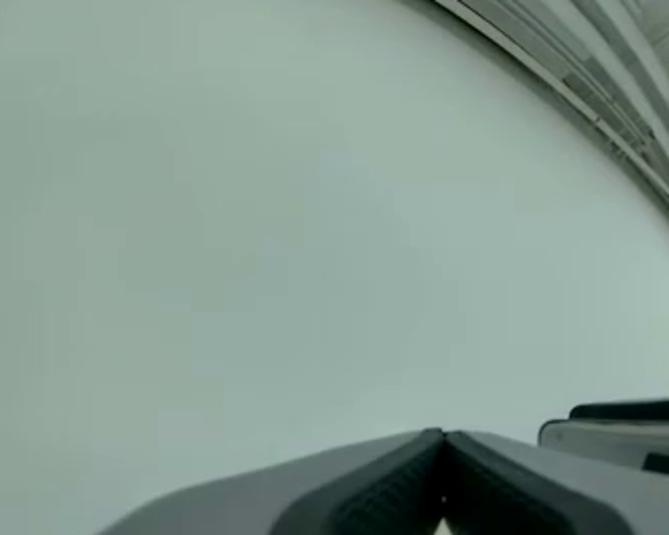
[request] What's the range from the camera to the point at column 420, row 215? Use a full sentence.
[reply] The distance between the camera and the point at column 420, row 215 comes out to 42.6 cm.
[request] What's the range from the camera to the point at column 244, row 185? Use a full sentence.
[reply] The distance between the camera and the point at column 244, row 185 comes out to 35.3 cm.
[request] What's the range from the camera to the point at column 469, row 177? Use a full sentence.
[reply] The distance between the camera and the point at column 469, row 177 comes out to 51.6 cm.
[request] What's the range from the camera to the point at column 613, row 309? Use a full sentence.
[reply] The distance between the camera and the point at column 613, row 309 comes out to 53.1 cm.
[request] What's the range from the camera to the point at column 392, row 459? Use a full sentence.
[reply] The distance between the camera and the point at column 392, row 459 comes out to 8.0 cm.
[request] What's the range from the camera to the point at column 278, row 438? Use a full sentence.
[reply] The distance between the camera and the point at column 278, row 438 comes out to 25.3 cm.
